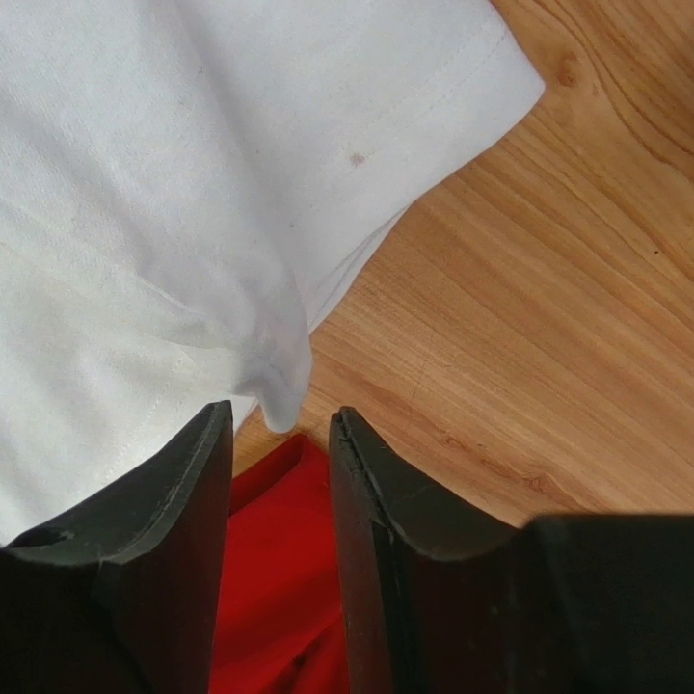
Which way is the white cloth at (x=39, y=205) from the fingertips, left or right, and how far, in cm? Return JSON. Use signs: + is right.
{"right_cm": -5.6}
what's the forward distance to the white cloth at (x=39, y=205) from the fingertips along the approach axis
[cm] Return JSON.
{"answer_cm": 3.5}
